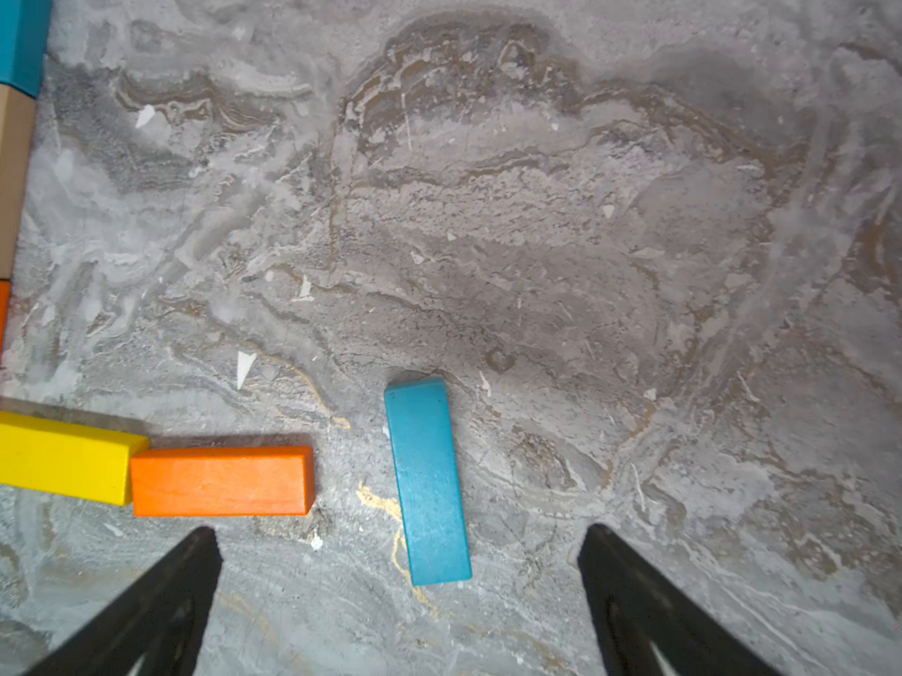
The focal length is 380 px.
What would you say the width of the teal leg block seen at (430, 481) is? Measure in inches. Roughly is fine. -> 1 inch wide.
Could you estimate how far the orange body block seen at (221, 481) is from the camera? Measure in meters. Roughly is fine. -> 0.19 meters or so.
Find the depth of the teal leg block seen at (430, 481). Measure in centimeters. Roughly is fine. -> Looks like 18 centimeters.
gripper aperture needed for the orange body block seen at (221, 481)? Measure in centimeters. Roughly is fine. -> About 3 centimeters.
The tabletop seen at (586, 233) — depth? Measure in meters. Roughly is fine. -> Its depth is about 0.19 meters.
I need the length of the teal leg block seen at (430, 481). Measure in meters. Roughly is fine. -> 0.09 meters.
